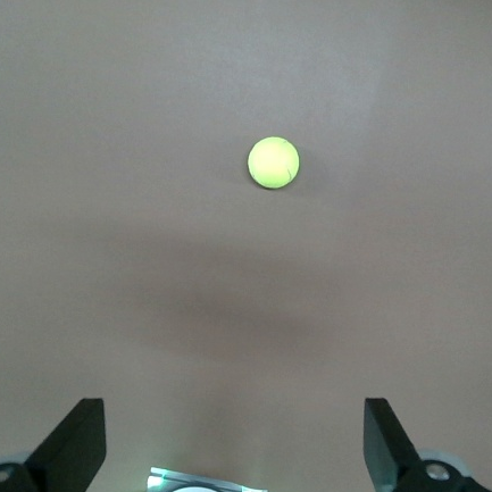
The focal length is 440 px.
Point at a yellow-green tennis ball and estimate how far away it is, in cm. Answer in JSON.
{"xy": [274, 160], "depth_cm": 55.6}
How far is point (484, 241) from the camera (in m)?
0.642
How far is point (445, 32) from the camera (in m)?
0.583
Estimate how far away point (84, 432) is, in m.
0.133
